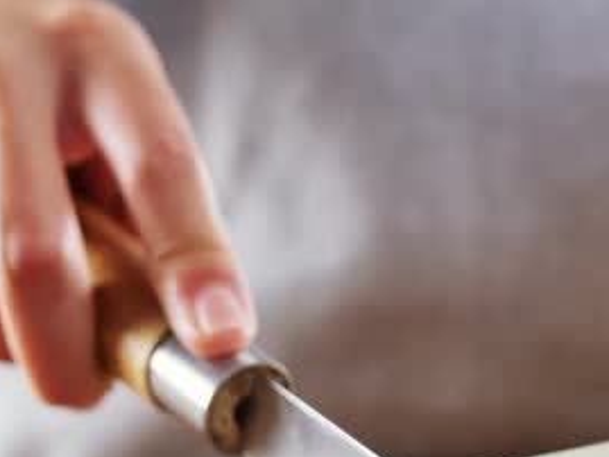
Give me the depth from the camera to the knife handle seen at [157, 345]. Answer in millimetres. About 494 millimeters.
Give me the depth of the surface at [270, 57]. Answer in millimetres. About 653 millimeters.
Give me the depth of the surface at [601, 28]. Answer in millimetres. About 655 millimeters.
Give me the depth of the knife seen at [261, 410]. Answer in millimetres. About 488 millimeters.
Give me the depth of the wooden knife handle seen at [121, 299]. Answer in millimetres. About 506 millimeters.
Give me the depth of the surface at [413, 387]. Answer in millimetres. About 644 millimeters.
